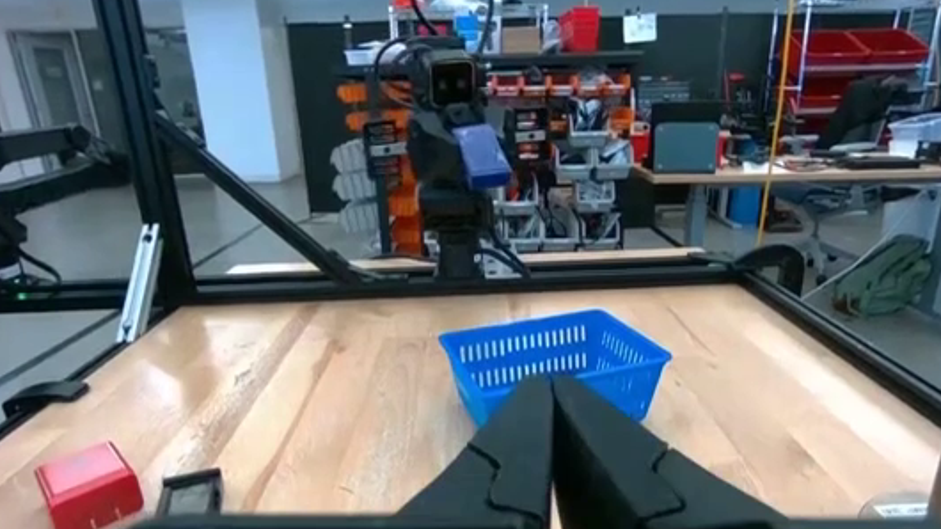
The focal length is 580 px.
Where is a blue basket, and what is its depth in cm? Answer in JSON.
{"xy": [581, 343], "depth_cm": 51.0}
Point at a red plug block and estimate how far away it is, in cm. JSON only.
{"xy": [87, 483], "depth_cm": 34.6}
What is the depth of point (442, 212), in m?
0.70
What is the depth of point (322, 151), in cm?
359.7
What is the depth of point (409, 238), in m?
2.51
